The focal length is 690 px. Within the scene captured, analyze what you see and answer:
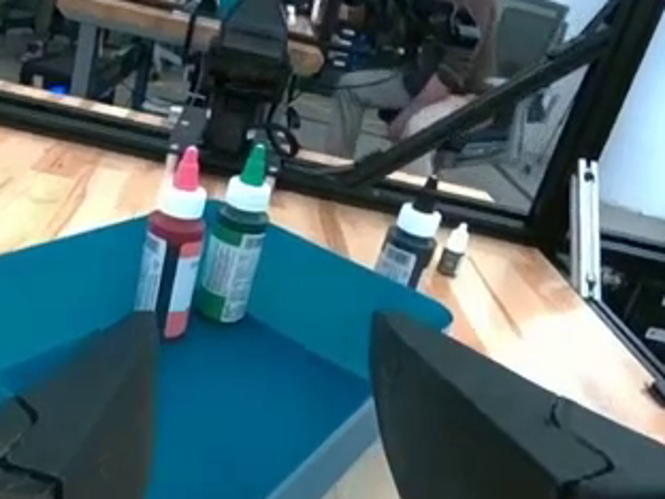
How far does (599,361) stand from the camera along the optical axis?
594 mm

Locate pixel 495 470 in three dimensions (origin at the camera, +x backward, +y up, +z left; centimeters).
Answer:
(-7.2, -2.2, -1.6)

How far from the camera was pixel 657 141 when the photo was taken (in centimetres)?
349.7

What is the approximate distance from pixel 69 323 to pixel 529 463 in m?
0.365

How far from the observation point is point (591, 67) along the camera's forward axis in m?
0.757

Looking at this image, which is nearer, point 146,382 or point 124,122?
point 146,382

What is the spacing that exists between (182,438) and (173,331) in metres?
0.087

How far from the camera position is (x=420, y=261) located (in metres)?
0.497

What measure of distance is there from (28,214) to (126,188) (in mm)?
124

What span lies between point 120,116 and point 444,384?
789 mm

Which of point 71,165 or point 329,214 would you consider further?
point 329,214

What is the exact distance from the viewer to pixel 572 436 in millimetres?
70

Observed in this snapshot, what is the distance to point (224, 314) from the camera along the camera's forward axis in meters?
0.458

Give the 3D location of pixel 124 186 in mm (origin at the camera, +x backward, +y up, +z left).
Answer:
(-644, 61, 201)

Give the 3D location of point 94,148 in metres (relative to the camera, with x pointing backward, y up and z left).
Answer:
(-0.718, 0.110, 0.258)

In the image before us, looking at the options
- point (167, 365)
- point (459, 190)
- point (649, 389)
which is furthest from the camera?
point (459, 190)

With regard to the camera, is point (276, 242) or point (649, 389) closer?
point (276, 242)

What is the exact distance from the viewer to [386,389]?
0.325 ft

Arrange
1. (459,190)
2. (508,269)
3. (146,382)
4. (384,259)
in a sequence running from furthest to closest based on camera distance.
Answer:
1. (459,190)
2. (508,269)
3. (384,259)
4. (146,382)

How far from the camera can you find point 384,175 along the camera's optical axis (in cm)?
77.8

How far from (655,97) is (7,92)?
335.1 cm

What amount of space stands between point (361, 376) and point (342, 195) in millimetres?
353

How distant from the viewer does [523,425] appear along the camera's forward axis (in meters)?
0.072
